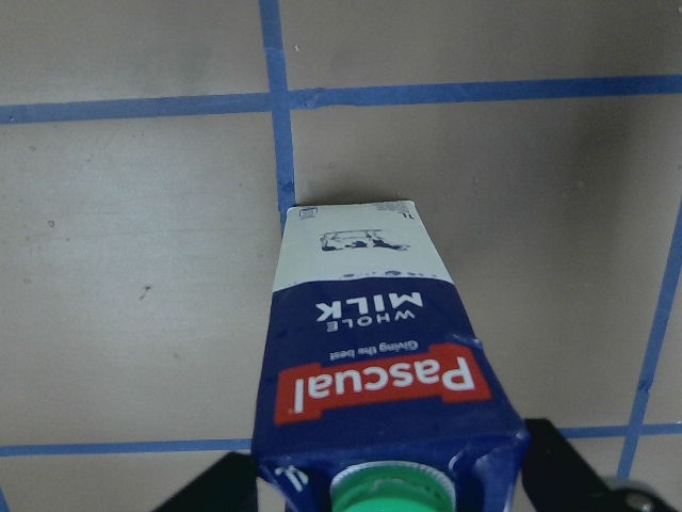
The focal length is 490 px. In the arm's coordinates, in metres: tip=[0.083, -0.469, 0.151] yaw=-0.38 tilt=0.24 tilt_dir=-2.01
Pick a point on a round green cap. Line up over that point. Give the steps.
Round green cap: pixel (387, 485)
Going straight down, the gripper lands at: (365, 266)
Offset right in the image ≈ -0.001 m
Offset up in the image ≈ 0.022 m (measured parallel to the ground, though from here the point appears below the landing spot)
Image right, in the arm's axes = (cos(yaw), sin(yaw)) = (cos(-0.38), sin(-0.38)) = (0.929, -0.371)
Image up, in the arm's axes = (-sin(yaw), cos(yaw)) = (0.371, 0.929)
Move = offset right · image right + offset up · image up = -0.001 · (0.929, -0.371) + 0.022 · (0.371, 0.929) = (0.007, 0.021) m
Goal = tip + move = (0.083, -0.469) + (0.007, 0.021) = (0.090, -0.448) m
Distance to move = √(0.007² + 0.021²) = 0.022 m
Lined up before the move (within 0.02 m)? 0.022 ≥ 0.02, so no
